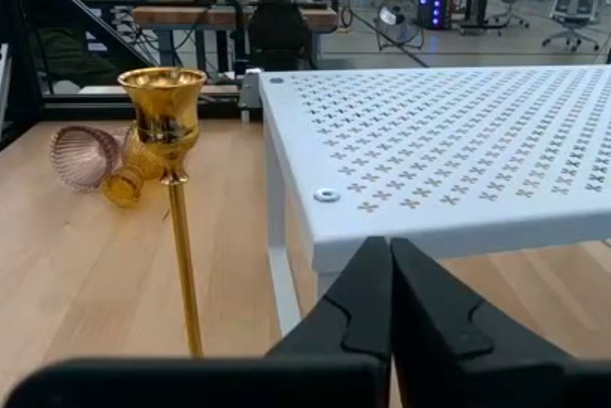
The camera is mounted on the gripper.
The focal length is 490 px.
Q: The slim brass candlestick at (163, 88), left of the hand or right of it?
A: Going by the photo, left.
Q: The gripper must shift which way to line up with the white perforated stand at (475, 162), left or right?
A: Confirmed: right.
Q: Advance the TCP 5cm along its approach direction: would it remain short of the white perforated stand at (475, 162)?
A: yes
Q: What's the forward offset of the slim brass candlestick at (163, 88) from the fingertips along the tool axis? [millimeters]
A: Close to 78mm.
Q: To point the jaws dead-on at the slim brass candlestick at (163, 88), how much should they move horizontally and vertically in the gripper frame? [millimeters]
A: Move 76mm to the left and 24mm up.
